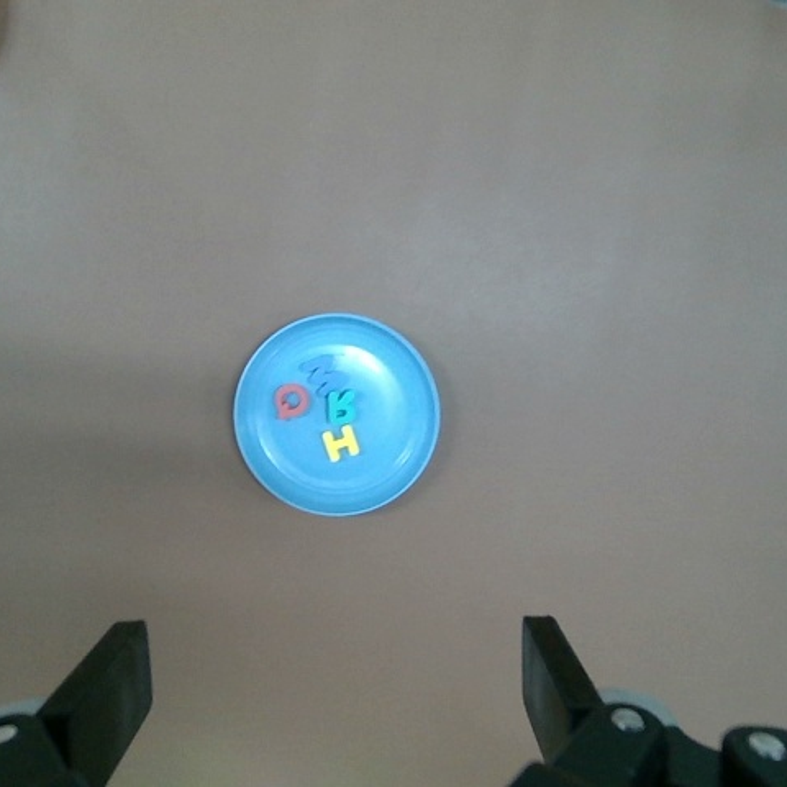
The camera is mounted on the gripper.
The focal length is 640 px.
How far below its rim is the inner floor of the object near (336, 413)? Approx. 1.5cm
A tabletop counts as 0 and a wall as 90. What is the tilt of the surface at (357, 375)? Approx. 1 deg
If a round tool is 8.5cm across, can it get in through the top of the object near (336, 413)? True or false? True
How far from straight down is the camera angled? Approx. 7 deg
